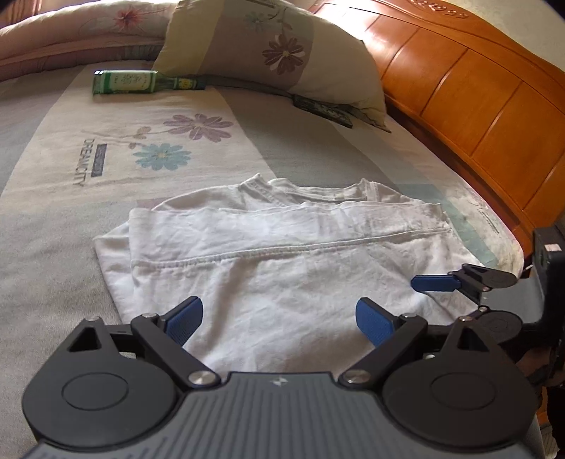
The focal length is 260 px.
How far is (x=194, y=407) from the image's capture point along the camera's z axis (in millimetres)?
47

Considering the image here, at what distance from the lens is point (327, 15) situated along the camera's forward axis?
1138 millimetres

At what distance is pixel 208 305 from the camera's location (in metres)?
0.18

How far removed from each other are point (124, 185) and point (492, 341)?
310 millimetres

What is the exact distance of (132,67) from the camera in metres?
0.50

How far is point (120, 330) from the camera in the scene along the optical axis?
0.270 ft

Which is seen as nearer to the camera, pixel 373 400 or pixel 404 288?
pixel 373 400

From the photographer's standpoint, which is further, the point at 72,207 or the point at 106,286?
the point at 72,207

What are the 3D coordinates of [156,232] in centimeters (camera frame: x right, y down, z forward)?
(-10.1, -0.5, 19.9)

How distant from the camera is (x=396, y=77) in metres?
0.87

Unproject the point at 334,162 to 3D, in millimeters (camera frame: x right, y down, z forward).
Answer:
(90, -124, 415)

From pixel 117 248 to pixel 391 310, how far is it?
0.24 metres

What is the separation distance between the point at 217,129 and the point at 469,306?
44.6 centimetres

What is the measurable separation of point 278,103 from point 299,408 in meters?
0.60

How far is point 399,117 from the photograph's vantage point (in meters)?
0.89

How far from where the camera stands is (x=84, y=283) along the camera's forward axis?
156 mm

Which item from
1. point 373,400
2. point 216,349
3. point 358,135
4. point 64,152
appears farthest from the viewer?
point 358,135

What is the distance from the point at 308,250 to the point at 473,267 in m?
0.20

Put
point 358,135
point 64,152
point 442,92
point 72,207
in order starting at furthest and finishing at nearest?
point 442,92, point 358,135, point 64,152, point 72,207

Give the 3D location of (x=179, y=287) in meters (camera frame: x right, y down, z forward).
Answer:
(-0.072, 0.035, 0.177)

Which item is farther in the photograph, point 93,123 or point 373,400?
point 93,123

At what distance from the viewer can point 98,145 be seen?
0.27 m

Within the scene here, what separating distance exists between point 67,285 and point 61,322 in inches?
1.24
